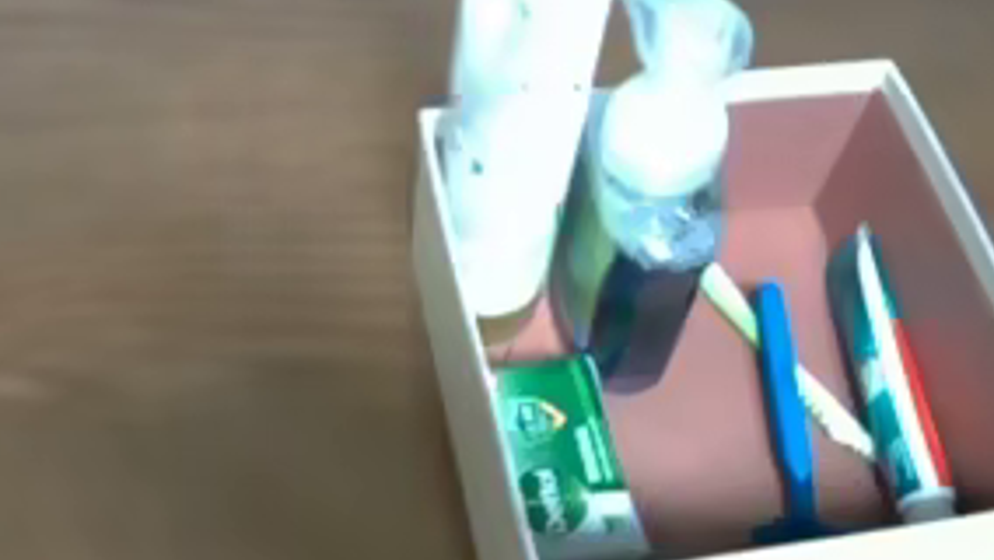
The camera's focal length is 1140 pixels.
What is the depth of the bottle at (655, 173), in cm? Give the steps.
True size ≈ 4.6 cm
Edges: (585, 159), (718, 187)
Size in the image = √((718 − 585)² + (187 − 159)²) = 136 px
Distance = focal length × true size ÷ size in the image = 1140 × 4.6 ÷ 136 = 38.6 cm
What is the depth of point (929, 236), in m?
0.43
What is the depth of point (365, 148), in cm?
53.1
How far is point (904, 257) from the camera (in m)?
0.45
